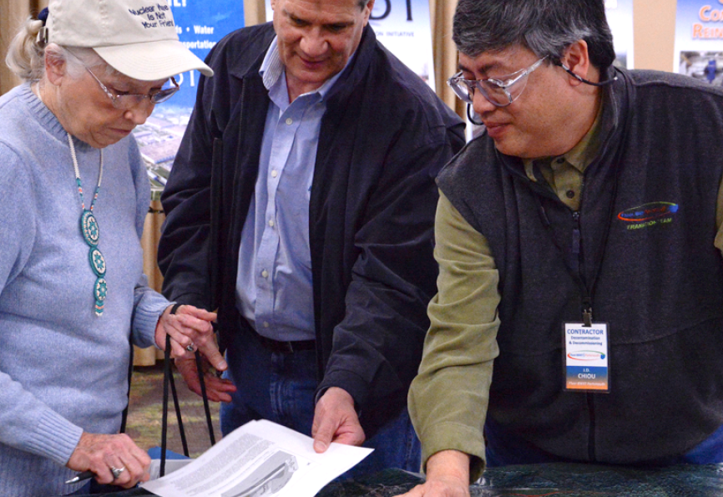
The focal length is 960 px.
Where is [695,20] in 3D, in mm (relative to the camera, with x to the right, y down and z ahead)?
(1674, -1142, 4729)

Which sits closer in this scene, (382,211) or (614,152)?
(614,152)

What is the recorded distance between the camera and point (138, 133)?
14.2 feet

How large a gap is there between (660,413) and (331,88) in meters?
0.83

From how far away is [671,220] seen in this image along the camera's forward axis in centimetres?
140

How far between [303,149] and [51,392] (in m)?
0.68

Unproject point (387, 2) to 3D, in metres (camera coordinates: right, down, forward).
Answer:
(0.13, -1.18, 4.61)

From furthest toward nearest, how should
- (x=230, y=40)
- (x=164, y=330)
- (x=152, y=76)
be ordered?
(x=230, y=40), (x=164, y=330), (x=152, y=76)

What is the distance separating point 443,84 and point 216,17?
4.42ft

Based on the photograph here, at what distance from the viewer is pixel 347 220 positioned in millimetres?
1777

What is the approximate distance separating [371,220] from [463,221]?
0.32 meters

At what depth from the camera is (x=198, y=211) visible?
6.52ft

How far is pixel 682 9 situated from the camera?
472 centimetres

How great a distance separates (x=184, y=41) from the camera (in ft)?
14.4

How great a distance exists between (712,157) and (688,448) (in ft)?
1.57

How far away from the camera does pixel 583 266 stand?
1.43 metres

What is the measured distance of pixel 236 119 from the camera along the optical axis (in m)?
1.89

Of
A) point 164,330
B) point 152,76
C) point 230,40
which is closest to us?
point 152,76

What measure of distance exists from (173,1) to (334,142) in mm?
2917

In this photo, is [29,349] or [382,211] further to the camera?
[382,211]

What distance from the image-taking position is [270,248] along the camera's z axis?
184cm

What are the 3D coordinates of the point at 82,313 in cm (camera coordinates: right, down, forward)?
(-41, 10, 143)

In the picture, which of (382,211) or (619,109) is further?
(382,211)
